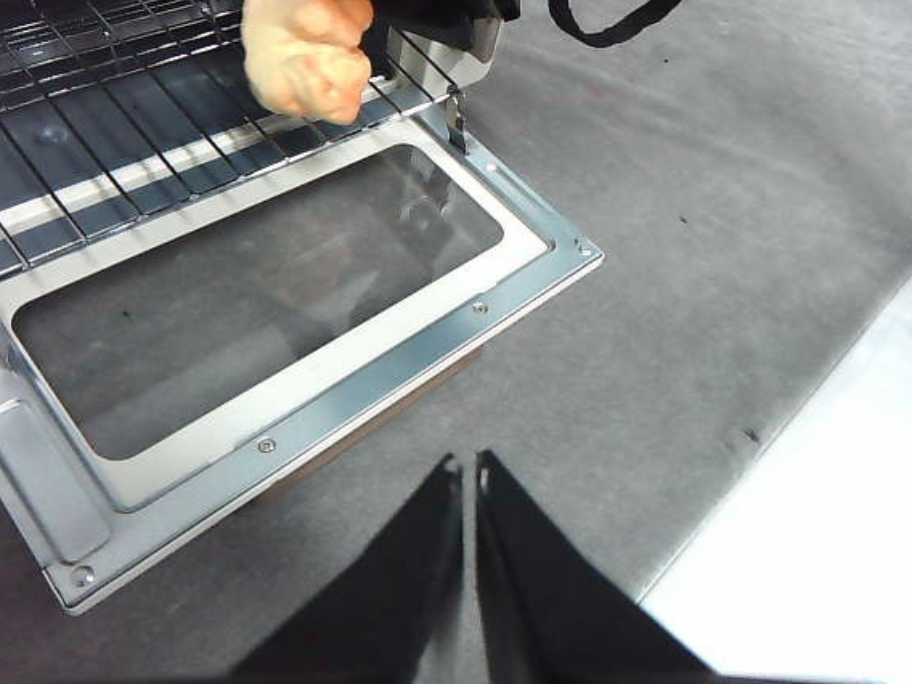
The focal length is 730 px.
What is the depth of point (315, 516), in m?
0.32
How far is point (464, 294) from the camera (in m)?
0.36
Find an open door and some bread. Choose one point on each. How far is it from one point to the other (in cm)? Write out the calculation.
Open door: pixel (283, 317), depth ~ 38.1 cm
Bread: pixel (305, 26), depth ~ 27.9 cm
Difference across the image ~ 11.9 cm
Depth difference = 38.1 - 27.9 = 10.2 cm
Total distance = sqrt(difference across the image**2 + depth difference**2) = sqrt(11.9**2 + 10.2**2) = 15.7 cm
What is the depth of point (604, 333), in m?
0.42
